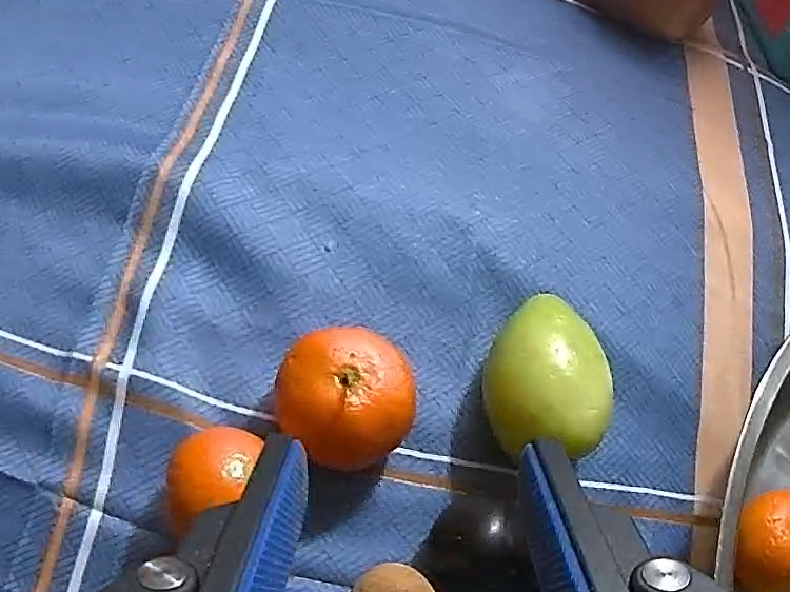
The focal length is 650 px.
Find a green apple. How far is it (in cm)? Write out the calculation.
Pixel: (544, 374)
Opposite edges: (482, 378), (609, 374)
Span in the image = √((609 - 482)² + (378 - 374)²) = 127 px
Real span ≈ 3.7 cm
Distance = focal length · real span / span in the image = 650 · 3.7 / 127 = 18.9 cm
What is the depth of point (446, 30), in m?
0.26
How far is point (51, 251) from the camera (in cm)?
19.4
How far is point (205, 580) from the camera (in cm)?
7.2
